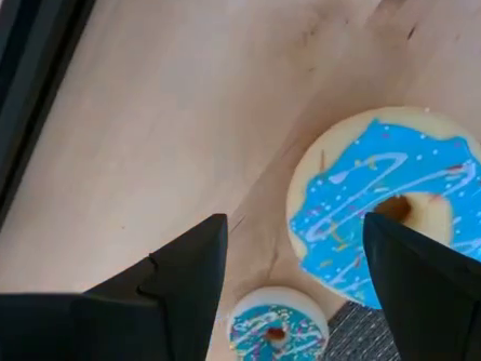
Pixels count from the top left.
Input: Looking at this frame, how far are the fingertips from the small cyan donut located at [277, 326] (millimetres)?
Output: 72 millimetres in a straight line.
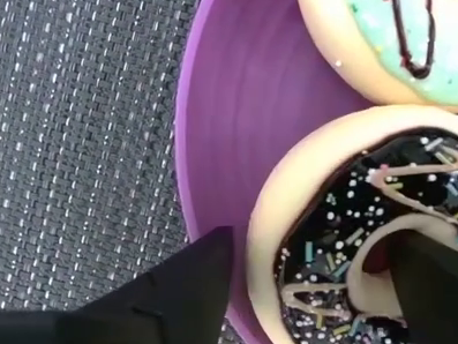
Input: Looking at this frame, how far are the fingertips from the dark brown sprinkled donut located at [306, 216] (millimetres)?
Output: 27 millimetres in a straight line.
